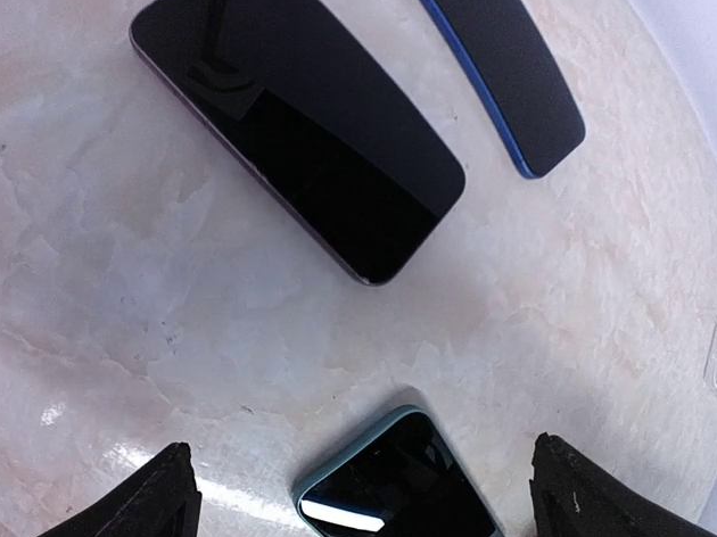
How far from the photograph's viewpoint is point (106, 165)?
122mm

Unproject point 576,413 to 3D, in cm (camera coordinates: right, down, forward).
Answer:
(14.4, 9.6, 22.7)

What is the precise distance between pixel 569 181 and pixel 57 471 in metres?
0.299

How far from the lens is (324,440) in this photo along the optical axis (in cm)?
15.8

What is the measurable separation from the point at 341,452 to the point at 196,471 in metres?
0.061

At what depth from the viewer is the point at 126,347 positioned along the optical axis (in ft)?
0.416

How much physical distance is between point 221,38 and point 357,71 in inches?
2.22

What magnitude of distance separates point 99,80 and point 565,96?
24.1 cm

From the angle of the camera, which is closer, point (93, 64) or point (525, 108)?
point (93, 64)

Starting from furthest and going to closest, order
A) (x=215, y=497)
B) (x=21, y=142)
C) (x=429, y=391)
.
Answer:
(x=429, y=391)
(x=215, y=497)
(x=21, y=142)

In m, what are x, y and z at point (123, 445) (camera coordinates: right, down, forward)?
(-0.090, 0.067, 0.125)

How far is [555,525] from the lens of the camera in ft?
0.254

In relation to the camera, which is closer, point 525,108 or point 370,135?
point 370,135

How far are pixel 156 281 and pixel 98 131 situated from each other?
6.1 centimetres

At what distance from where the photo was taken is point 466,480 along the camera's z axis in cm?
17.9

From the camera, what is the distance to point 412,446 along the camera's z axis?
0.165 metres

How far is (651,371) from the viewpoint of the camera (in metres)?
0.274

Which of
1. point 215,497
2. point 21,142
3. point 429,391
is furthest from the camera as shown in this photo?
point 429,391

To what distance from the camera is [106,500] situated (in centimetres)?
6.1

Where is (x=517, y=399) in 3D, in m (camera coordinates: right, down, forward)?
(0.087, 0.072, 0.202)

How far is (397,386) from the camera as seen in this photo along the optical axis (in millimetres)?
171

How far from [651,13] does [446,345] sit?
1.396ft
